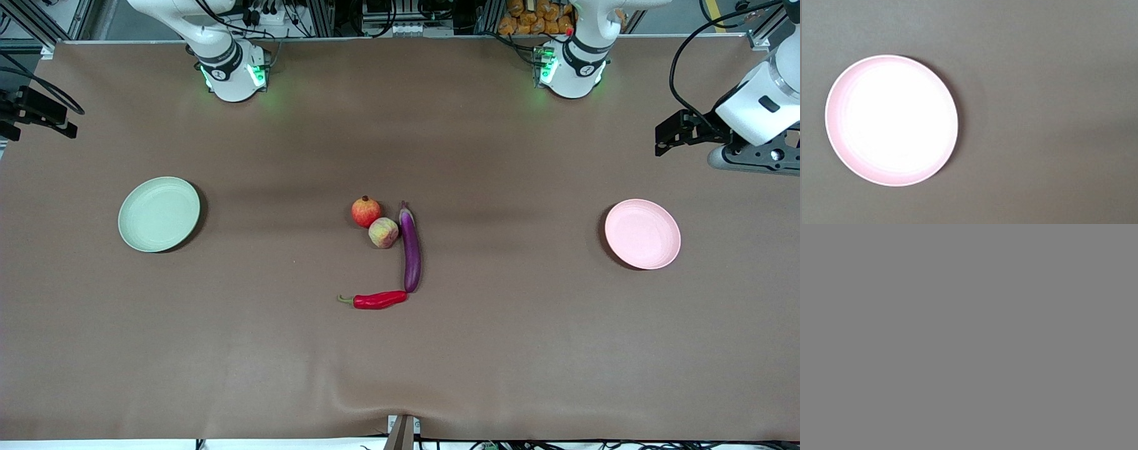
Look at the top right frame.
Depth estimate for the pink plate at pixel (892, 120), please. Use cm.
59.3
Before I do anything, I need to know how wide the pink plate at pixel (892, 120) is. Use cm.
19.6
